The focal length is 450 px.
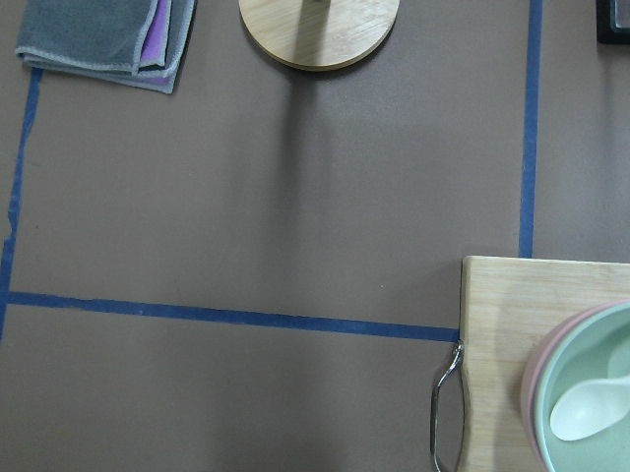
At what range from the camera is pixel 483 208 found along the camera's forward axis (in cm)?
34.7

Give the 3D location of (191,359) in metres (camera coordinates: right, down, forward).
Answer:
(-0.095, 0.095, 0.346)

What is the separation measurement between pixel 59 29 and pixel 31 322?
234 millimetres

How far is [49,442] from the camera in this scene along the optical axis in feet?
1.133

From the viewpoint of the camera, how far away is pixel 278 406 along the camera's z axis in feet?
1.115

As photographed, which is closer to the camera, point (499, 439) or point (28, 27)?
point (499, 439)

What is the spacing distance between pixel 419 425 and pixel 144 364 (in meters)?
0.212

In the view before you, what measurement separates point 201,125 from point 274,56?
7.9 centimetres

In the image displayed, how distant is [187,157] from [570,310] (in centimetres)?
30.7

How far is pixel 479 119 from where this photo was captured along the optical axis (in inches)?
13.96

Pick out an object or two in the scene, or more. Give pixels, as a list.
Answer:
- bowl [563, 369]

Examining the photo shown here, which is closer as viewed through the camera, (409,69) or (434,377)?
(434,377)

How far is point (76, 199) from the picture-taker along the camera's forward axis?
36.3cm

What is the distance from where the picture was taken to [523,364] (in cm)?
31.9

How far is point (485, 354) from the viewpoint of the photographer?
0.321 meters

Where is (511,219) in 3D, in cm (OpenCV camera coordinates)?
(14.8, -1.1, 34.6)

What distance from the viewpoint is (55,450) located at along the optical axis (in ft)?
1.130

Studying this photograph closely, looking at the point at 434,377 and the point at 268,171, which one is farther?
the point at 268,171
